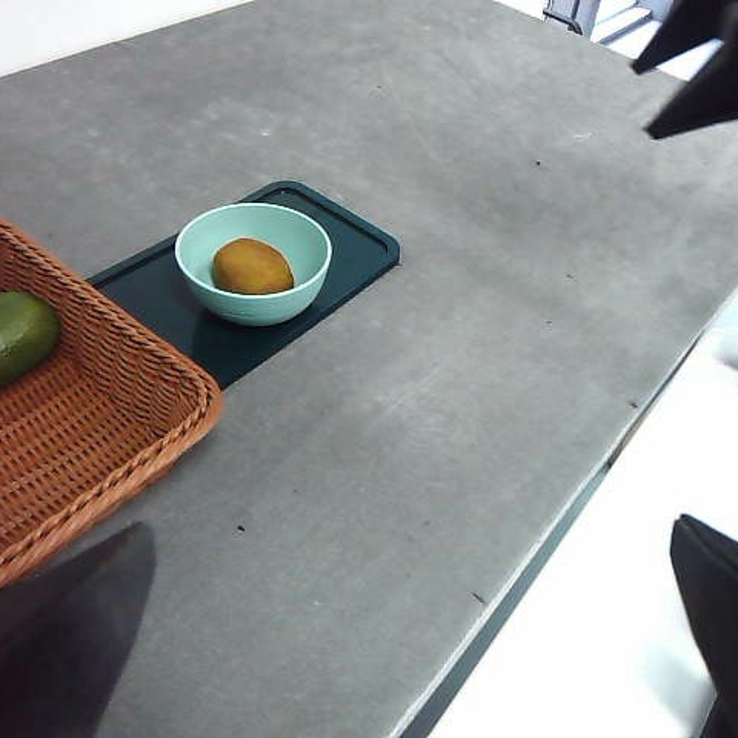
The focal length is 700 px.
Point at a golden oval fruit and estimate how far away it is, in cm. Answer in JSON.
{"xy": [252, 266], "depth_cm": 55.4}
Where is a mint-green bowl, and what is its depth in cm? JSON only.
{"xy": [243, 308], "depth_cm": 53.7}
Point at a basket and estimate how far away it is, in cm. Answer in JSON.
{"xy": [53, 446], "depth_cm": 46.7}
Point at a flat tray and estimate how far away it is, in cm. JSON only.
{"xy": [351, 237], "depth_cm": 66.8}
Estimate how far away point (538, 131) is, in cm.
85.4
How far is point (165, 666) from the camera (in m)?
0.390
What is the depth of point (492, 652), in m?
0.416
